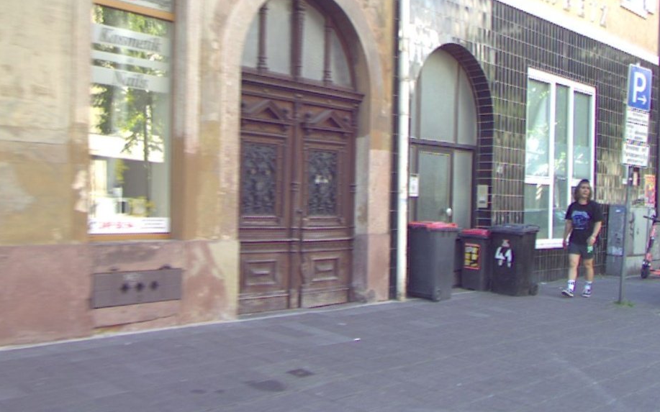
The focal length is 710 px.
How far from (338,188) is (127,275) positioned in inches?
142

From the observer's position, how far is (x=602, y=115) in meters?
15.0

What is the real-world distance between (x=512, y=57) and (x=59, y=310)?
8759 mm

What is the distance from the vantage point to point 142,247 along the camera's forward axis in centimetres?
680

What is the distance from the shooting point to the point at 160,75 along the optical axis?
7.42 m

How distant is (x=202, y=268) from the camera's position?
7375mm

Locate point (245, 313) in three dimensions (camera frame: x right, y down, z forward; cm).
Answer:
(-95, 116, 797)

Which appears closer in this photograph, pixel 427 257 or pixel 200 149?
pixel 200 149

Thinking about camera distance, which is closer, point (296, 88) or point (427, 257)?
point (296, 88)

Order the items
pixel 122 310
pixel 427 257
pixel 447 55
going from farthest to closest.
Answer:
1. pixel 447 55
2. pixel 427 257
3. pixel 122 310

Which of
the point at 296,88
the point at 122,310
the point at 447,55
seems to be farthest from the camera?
the point at 447,55

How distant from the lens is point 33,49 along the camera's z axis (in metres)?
5.90

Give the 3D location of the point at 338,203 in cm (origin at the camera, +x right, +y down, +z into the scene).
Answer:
(9, -3, 948)

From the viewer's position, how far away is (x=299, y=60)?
8.75 m

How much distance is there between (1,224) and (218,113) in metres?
2.67

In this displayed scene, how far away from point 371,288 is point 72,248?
14.6ft

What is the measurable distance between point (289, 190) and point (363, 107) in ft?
5.54

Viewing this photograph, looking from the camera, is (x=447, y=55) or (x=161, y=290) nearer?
(x=161, y=290)

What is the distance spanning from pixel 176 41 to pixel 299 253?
9.86 feet

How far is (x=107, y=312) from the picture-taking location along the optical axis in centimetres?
651

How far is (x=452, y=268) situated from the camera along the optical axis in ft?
38.3

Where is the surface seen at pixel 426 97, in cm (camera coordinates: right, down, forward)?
(139, -155, 1093)

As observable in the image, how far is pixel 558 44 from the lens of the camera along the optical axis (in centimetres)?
1348
